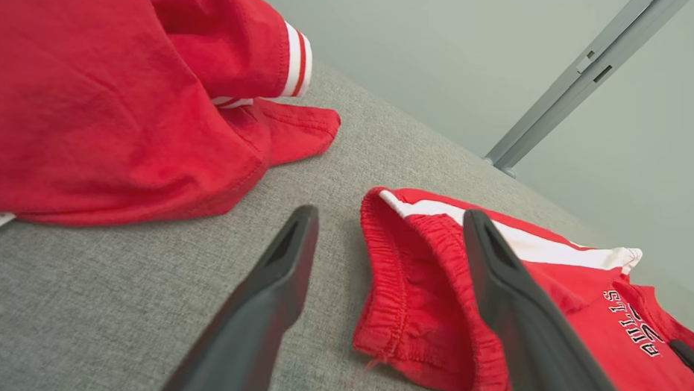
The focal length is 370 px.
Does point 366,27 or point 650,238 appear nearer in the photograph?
point 366,27

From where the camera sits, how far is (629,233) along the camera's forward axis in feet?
2.401

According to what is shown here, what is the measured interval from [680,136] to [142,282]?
808mm

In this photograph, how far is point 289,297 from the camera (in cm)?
8.6

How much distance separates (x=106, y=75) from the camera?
0.453ft

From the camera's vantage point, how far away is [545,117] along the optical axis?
24.29 inches

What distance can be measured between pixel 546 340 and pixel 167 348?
12.7 cm

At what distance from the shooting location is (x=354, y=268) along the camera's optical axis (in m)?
0.193

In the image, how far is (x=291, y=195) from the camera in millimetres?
206

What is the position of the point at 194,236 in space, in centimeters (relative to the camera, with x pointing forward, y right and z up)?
(16.6, -6.7, -1.8)

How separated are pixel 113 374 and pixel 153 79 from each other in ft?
0.361

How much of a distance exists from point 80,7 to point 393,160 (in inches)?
7.85

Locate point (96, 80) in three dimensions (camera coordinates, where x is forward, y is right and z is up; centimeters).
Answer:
(13.6, -9.0, 4.1)

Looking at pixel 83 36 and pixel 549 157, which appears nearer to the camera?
pixel 83 36

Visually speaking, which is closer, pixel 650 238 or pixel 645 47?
pixel 645 47

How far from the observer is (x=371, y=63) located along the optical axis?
577 mm

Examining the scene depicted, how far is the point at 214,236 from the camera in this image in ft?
0.557

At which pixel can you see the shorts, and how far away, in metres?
[417,302], 0.167 metres
